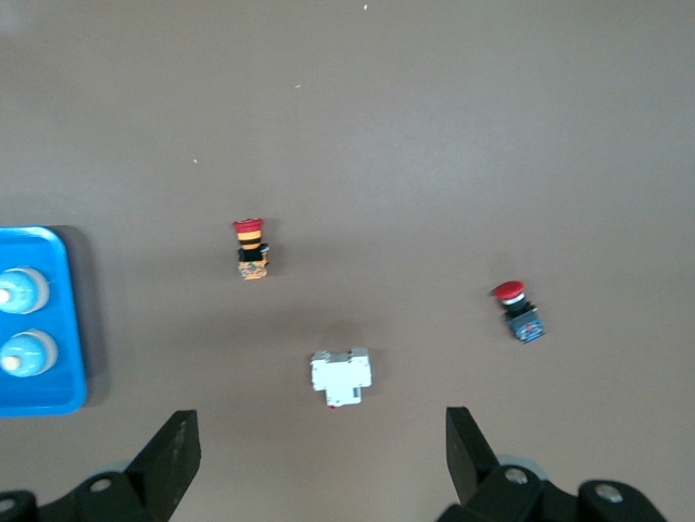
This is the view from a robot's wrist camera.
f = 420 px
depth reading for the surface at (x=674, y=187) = 547 millimeters
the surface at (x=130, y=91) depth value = 545 millimeters
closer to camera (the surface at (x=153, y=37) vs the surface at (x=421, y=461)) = the surface at (x=153, y=37)
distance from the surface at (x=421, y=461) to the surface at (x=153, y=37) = 688 millimeters
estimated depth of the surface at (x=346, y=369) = 560 millimeters
